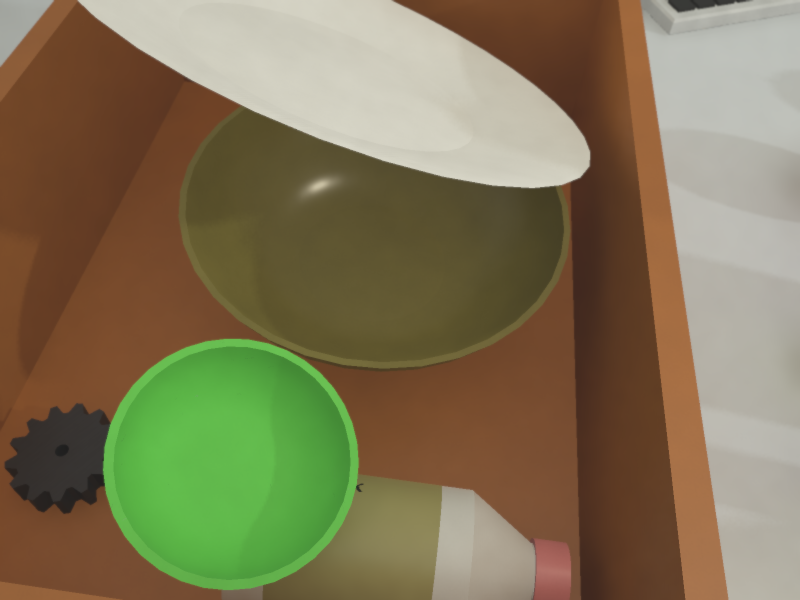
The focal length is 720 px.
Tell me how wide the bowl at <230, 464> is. Around 84 mm, I'd say.
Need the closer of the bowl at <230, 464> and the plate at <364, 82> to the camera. The bowl sits closer.
